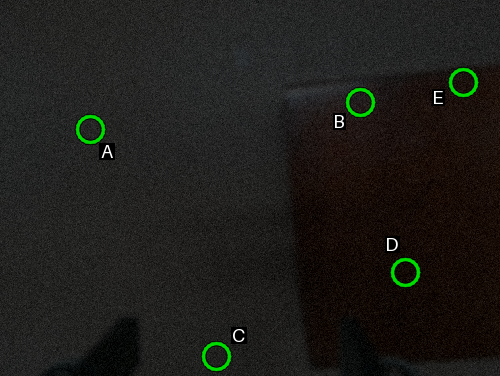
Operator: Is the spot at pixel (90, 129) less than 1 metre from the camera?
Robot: Yes.
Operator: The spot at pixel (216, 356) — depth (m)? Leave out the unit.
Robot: 0.652
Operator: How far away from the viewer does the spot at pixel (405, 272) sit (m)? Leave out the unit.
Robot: 0.388
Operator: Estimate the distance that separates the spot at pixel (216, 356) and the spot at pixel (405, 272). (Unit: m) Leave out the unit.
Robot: 0.427
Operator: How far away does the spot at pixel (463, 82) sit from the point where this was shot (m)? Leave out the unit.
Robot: 0.350
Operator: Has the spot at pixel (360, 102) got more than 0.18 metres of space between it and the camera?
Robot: Yes.
